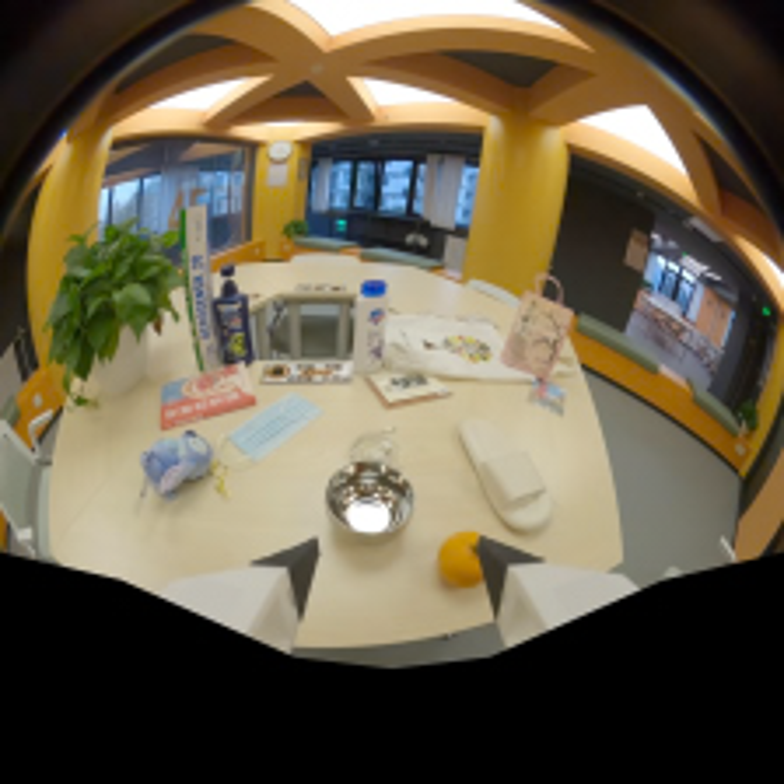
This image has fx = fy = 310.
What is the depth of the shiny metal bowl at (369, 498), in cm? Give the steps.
Real size ≈ 11.0 cm
Edges: (327, 497), (411, 497)
Size in pixels = 411 − 327 = 84 px
Distance from the camera = focal length × real size / size in pixels = 310 × 11.0 / 84 = 40.6 cm
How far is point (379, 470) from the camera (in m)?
0.401
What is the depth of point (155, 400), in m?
0.538
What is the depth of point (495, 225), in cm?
251.8
